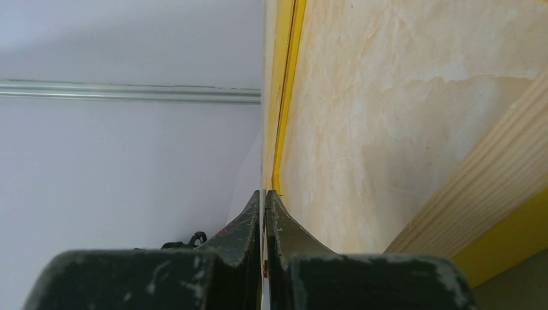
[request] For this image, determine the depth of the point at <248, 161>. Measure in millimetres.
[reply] 672 mm
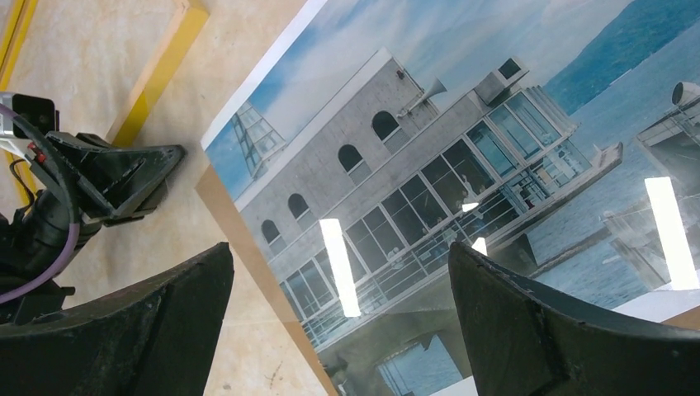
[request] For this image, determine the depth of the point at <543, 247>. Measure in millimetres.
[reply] 201 mm
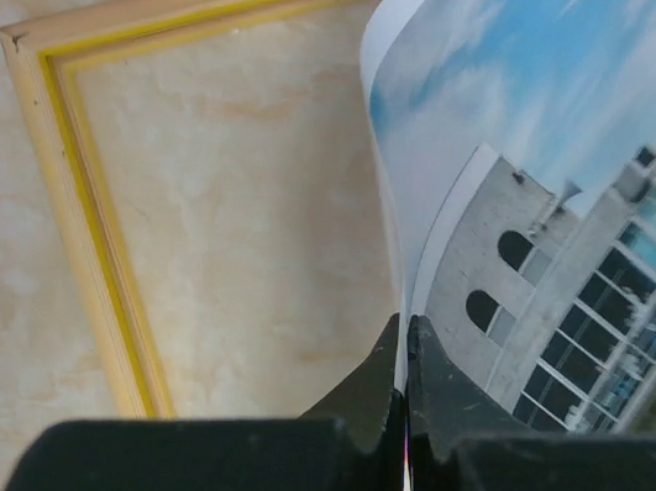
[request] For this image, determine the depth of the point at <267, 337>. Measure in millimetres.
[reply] 290 mm
